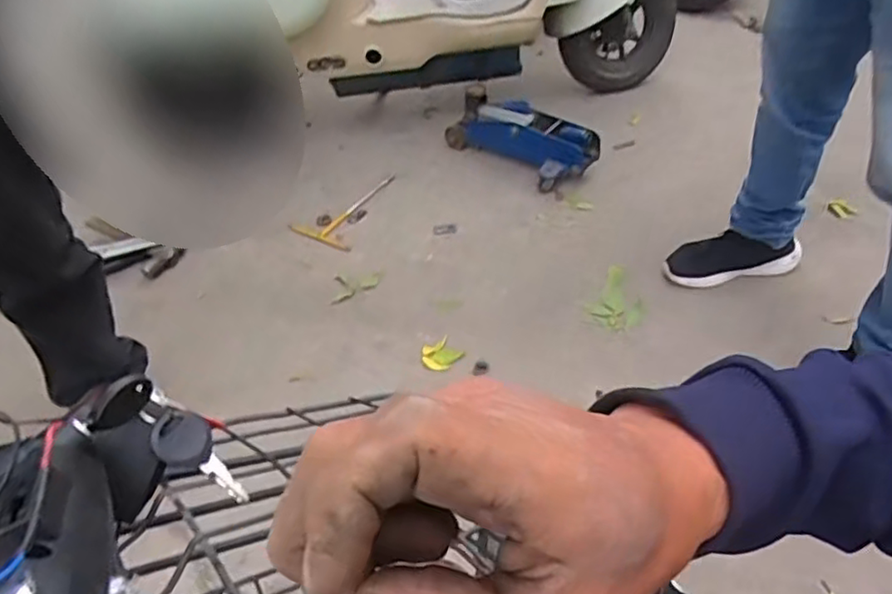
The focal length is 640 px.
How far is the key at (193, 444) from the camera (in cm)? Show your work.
Opposite edges: (185, 411), (236, 502)
Real size across the view ≈ 5.3 cm
Apparent size = √((236 − 185)² + (502 − 411)²) = 104 px
Depth = focal length × real size / apparent size = 640 × 5.3 / 104 = 32.6 cm
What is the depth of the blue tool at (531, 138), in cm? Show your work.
Opposite edges: (465, 91), (599, 157)
Real size across the view ≈ 36.3 cm
Apparent size = √((599 − 465)² + (157 − 91)²) = 149 px
Depth = focal length × real size / apparent size = 640 × 36.3 / 149 = 155.9 cm
